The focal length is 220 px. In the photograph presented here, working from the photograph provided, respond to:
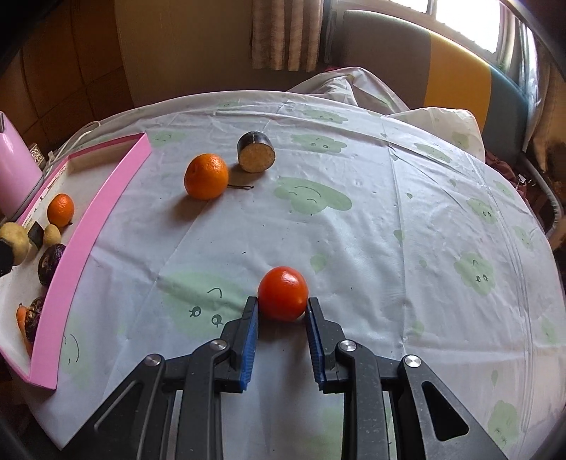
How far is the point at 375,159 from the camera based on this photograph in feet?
0.740

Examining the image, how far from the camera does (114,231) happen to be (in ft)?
0.521

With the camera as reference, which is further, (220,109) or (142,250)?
(220,109)

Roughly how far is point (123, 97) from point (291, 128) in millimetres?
1706

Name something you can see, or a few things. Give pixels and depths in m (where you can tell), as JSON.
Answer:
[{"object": "pink container", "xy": [16, 170]}, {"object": "red tomato", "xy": [282, 293], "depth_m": 0.111}]

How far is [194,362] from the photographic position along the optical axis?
2.63 inches

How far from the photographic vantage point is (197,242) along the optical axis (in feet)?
0.506

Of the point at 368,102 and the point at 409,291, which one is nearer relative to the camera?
the point at 409,291

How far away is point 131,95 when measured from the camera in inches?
41.93

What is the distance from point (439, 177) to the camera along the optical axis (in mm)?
218

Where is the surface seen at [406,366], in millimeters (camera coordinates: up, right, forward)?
(-44, 46, 62)

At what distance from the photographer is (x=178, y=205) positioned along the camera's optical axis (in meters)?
0.177

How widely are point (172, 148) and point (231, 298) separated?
0.727 ft

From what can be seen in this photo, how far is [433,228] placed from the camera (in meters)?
0.169

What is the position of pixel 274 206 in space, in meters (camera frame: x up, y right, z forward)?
(0.033, -0.005, 0.177)

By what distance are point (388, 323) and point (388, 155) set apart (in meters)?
0.210

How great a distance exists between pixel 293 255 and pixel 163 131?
294 mm

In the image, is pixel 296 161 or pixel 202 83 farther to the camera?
pixel 202 83
